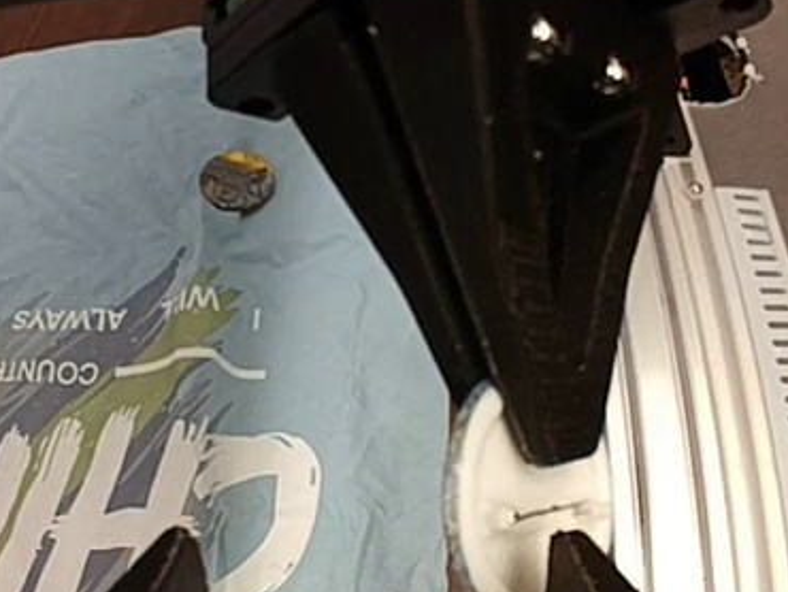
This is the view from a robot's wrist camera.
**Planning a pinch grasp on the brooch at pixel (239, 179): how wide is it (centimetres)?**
My estimate is 4.5 cm.

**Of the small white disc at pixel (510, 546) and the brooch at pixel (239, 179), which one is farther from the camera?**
The brooch.

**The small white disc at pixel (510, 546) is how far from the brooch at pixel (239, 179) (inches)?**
Close to 13.3 in.

